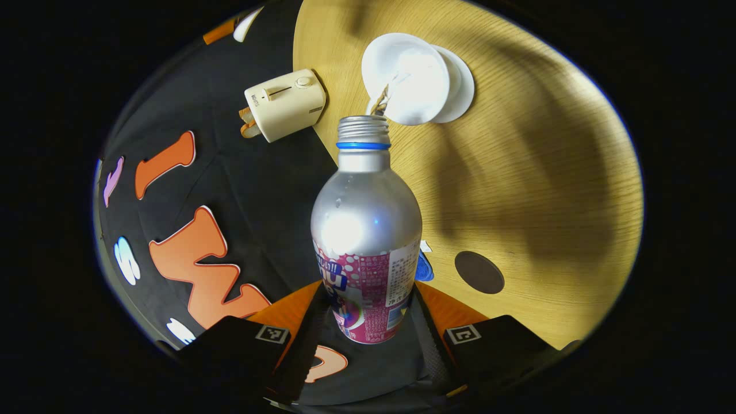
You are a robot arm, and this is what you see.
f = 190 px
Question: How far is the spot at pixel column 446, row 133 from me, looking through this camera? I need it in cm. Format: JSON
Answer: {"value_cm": 20.4}

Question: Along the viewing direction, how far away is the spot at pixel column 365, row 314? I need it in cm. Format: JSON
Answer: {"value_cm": 10.5}

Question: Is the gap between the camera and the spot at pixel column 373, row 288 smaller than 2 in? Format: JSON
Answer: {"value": false}

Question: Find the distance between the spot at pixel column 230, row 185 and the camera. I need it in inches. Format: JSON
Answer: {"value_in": 18.7}

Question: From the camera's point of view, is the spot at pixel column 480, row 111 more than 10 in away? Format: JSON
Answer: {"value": false}

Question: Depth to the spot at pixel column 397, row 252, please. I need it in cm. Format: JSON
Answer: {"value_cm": 9.2}

